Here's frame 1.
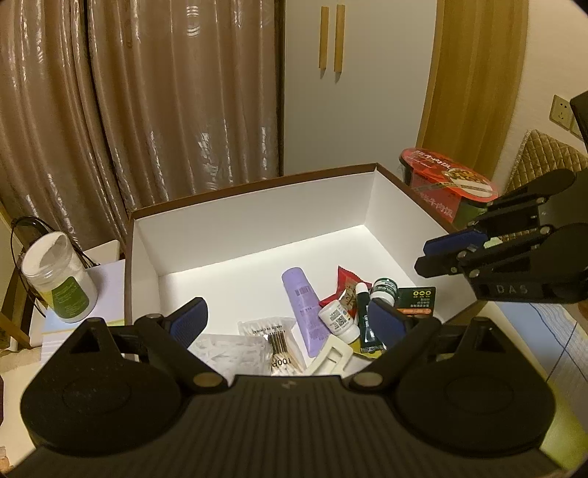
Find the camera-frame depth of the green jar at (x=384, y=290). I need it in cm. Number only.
30.3
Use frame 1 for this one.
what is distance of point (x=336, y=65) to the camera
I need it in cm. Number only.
69.0
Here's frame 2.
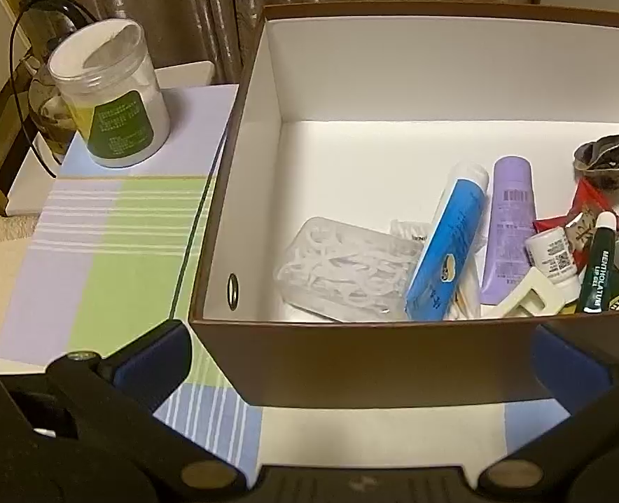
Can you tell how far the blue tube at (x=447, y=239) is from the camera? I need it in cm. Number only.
29.8
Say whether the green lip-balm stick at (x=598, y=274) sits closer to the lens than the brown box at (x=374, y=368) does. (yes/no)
no
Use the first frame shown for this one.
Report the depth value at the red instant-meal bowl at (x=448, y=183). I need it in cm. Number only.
40.0
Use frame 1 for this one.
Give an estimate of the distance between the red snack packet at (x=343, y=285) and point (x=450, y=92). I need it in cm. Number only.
49.6
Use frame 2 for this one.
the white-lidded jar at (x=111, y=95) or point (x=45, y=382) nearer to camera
point (x=45, y=382)
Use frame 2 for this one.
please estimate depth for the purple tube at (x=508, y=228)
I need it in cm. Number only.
33.4
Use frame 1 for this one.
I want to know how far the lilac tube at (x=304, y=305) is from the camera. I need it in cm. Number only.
30.8
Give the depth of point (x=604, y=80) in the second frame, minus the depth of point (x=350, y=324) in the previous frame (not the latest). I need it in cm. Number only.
8.2
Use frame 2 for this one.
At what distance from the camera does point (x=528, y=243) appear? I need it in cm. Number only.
31.3
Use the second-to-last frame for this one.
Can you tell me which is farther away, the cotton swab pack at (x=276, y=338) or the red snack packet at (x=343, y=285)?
red snack packet
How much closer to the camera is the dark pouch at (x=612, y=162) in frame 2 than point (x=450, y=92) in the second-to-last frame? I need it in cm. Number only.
13.5
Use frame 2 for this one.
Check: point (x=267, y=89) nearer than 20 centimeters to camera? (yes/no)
no
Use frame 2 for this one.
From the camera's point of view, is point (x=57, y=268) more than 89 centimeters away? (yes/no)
no
